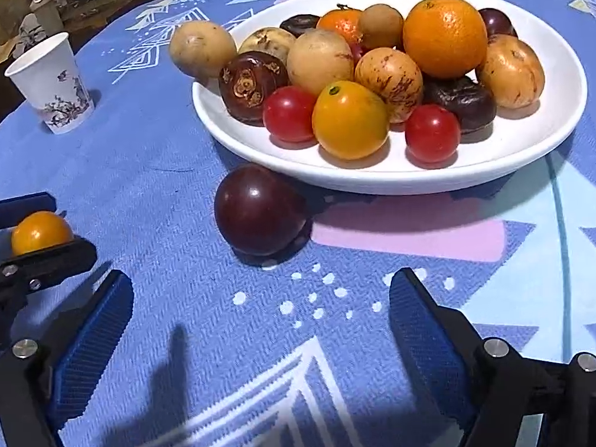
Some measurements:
Which way should a virtual pan shift the view, right or left, so that the white oval bowl @ [556, 103] drifts toward the centre?
right
Which way, left or right, is the wrong direction to pan the camera to centre the white oval bowl @ [556, 103]?
left
